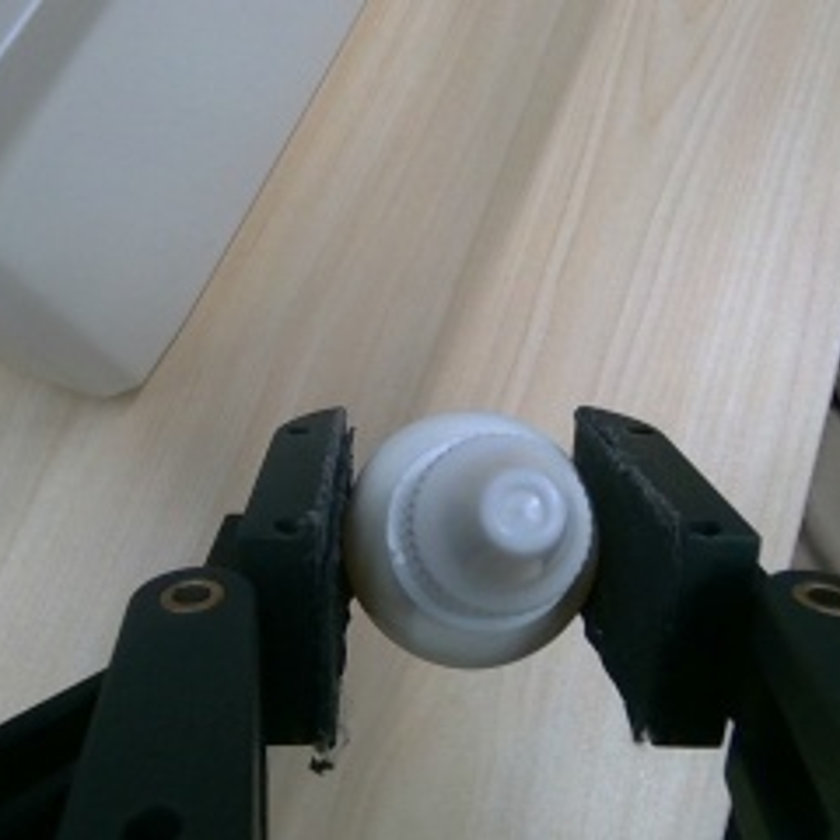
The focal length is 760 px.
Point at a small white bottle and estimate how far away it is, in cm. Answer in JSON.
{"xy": [470, 551], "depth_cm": 7.8}
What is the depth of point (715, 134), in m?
0.23
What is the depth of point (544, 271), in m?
0.21
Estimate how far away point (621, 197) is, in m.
0.22
